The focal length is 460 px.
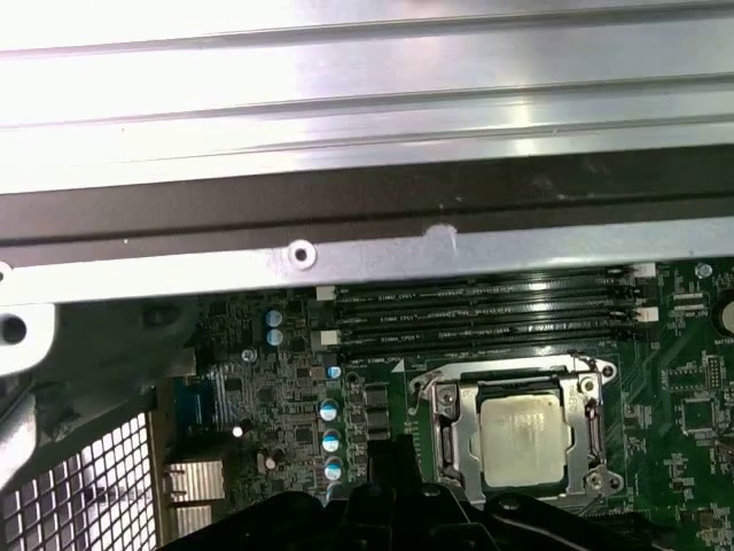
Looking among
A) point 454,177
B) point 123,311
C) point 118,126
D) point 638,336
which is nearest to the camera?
point 454,177

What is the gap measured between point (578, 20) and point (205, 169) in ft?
0.726

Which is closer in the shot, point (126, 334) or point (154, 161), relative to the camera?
point (126, 334)

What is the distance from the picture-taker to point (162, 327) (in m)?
0.144

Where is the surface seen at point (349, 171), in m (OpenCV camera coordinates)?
(-0.002, -0.017, 0.073)

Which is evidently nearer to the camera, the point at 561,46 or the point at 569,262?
the point at 569,262

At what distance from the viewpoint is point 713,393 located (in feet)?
0.739

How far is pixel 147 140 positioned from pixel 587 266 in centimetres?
24.4

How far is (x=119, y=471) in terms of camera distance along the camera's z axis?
16.3cm

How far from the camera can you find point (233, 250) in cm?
7.4

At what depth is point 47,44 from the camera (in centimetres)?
24.0

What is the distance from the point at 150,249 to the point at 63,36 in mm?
242

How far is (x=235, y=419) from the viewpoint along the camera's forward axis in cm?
22.2

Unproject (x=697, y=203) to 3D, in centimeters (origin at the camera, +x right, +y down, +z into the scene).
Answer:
(5.5, -1.3, 7.4)

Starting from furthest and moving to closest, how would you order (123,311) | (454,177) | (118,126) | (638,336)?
(118,126) → (638,336) → (123,311) → (454,177)

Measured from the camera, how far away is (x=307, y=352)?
0.731 ft

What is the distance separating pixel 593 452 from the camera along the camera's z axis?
8.61 inches

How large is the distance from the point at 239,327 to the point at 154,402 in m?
0.050

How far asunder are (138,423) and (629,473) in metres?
0.230

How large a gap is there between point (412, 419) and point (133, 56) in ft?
0.787

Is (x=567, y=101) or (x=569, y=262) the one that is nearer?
(x=569, y=262)

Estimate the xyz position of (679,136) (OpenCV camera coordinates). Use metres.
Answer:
(0.180, -0.083, 0.258)

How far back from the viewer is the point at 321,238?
0.074m
